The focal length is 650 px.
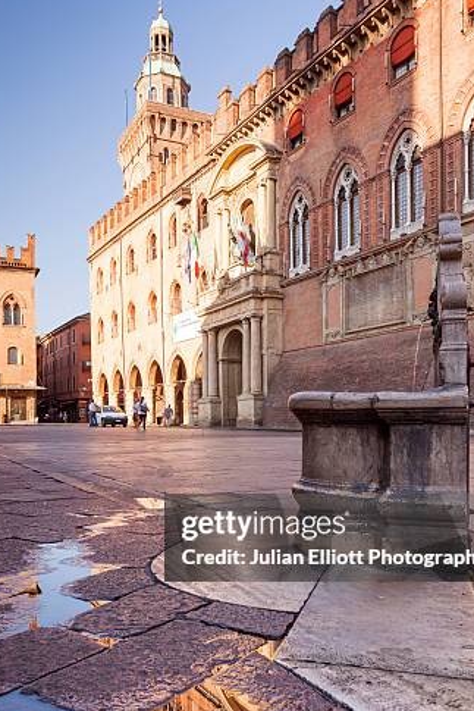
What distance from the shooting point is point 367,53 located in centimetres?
2101

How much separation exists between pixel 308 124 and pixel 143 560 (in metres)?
22.9

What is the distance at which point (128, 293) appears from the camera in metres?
39.6

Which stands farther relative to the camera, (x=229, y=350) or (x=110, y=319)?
(x=110, y=319)

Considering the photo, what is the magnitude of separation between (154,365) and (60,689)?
115 ft

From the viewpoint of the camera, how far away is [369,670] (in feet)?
5.23

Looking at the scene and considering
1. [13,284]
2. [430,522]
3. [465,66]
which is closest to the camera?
[430,522]

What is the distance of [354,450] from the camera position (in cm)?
315

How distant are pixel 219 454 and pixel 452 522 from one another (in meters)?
6.75

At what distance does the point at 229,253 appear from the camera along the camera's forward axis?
91.1 feet

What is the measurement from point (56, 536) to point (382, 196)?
1817 centimetres

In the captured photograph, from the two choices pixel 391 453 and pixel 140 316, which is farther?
pixel 140 316

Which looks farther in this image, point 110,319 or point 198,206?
point 110,319

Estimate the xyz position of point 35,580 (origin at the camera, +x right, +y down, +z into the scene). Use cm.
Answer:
(-81, 91, 256)

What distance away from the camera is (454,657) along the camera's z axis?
5.53ft

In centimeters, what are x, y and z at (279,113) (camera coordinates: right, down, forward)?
(164, -930, 2552)

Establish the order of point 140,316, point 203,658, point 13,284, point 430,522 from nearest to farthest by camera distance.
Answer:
1. point 203,658
2. point 430,522
3. point 140,316
4. point 13,284

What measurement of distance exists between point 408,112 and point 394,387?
8015 millimetres

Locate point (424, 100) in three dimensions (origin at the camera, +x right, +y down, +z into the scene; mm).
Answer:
(5245, -7097, 18519)

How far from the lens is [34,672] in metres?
1.64

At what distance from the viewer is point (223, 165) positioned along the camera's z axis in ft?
92.3

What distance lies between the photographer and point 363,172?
67.8ft

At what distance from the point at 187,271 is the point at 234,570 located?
28.1 meters
